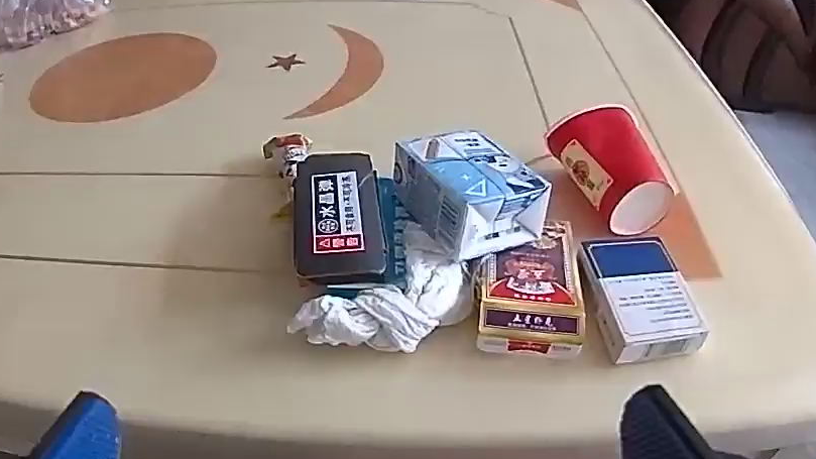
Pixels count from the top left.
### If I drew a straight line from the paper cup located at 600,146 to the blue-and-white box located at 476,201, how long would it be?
approx. 134mm

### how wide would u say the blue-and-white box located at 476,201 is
approx. 92mm

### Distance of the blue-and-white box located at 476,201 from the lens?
approx. 339mm

